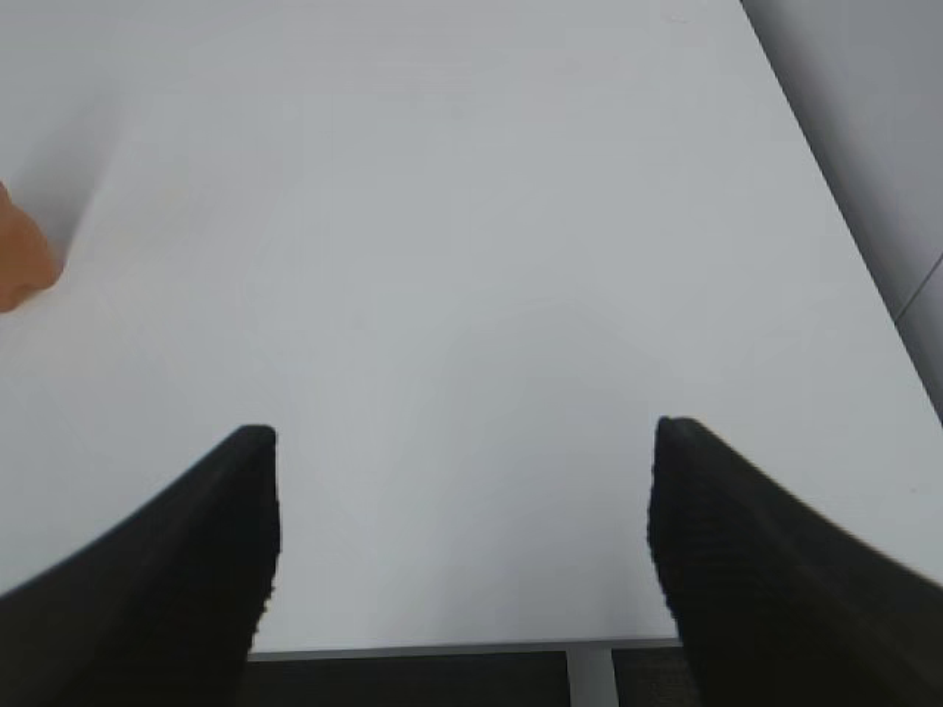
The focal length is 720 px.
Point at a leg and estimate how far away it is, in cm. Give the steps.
Pixel: (590, 670)
Edges: (567, 678), (613, 675)
Size in pixels = sqrt((613 - 567)^2 + (678 - 675)^2) = 46 px
Real size ≈ 2.3 cm
Distance from the camera = focal length * real size / size in pixels = 720 * 2.3 / 46 = 36.0 cm
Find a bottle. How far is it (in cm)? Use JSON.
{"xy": [22, 258], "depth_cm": 42.3}
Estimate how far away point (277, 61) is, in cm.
59.4
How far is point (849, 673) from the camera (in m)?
0.063
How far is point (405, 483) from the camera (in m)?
0.378
